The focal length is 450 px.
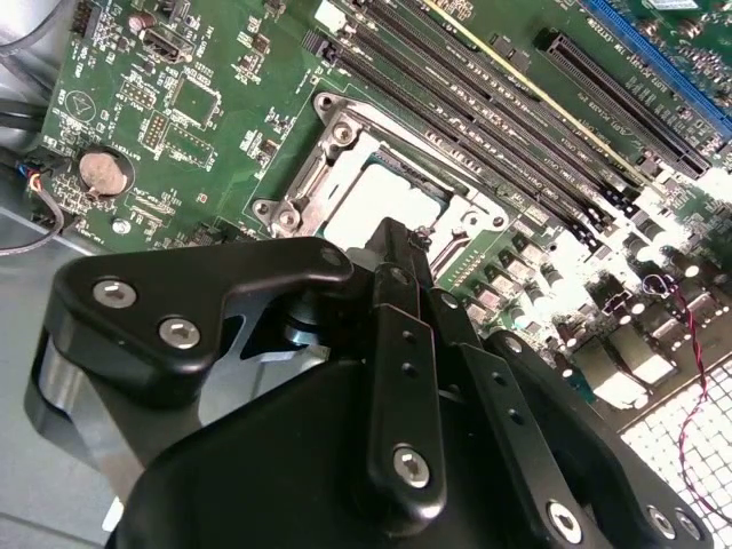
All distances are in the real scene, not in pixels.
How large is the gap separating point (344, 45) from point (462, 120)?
55mm

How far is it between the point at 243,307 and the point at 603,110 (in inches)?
6.73

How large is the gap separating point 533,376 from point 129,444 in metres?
0.084

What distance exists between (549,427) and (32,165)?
0.698 feet

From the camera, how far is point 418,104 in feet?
0.599

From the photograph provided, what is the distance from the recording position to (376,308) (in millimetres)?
99

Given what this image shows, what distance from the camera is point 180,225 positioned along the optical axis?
0.705 ft

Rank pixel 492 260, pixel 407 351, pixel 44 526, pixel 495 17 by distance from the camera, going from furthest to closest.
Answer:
1. pixel 492 260
2. pixel 495 17
3. pixel 44 526
4. pixel 407 351

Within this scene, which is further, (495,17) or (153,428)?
(495,17)

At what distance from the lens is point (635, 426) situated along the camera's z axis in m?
0.228

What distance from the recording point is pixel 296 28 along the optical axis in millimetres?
172

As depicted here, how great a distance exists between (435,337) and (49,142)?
0.628 ft

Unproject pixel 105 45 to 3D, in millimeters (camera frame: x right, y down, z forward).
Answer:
(-101, -89, 175)

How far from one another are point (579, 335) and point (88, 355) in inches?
9.27

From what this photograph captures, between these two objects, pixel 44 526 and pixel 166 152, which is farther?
pixel 166 152

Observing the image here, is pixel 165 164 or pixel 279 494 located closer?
pixel 279 494

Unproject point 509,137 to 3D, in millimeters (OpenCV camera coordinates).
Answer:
(61, -56, 189)

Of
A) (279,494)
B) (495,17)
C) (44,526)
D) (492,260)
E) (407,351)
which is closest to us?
(279,494)

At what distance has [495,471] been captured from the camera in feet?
0.238

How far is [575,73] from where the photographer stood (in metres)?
0.171

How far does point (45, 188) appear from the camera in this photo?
0.205m

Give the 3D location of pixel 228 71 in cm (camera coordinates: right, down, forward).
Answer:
(-5.4, -8.0, 18.0)

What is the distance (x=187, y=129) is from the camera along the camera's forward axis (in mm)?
192
